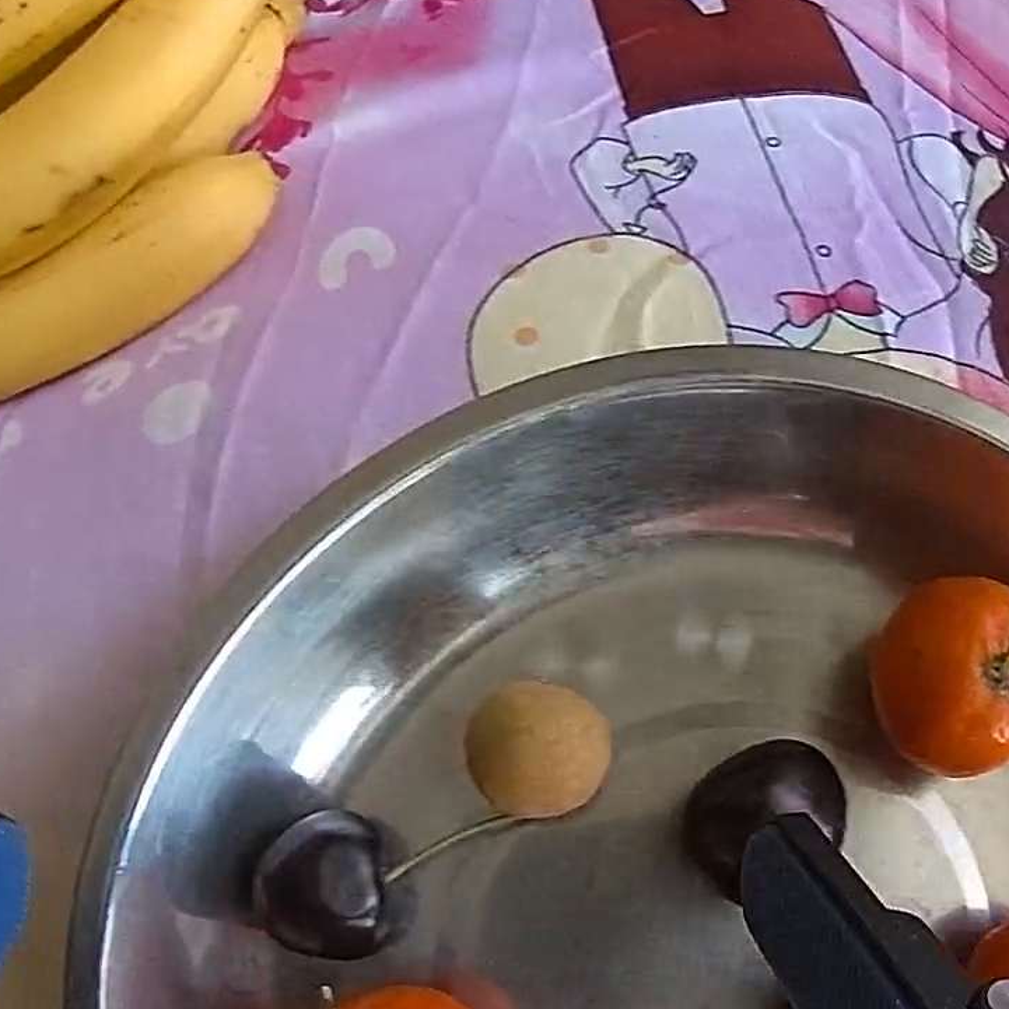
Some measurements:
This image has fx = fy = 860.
> Which one's nearer, the brown fruit @ (538, 742) or the steel bowl?
A. the brown fruit
B. the steel bowl
A
> i wonder if the brown fruit @ (538, 742) is wider than 5 centimeters
A. No
B. Yes
A
> How far does the dark plum @ (770, 780) lie from the point of view of this shot?
A. 13.5 centimeters
B. 21.7 centimeters
A
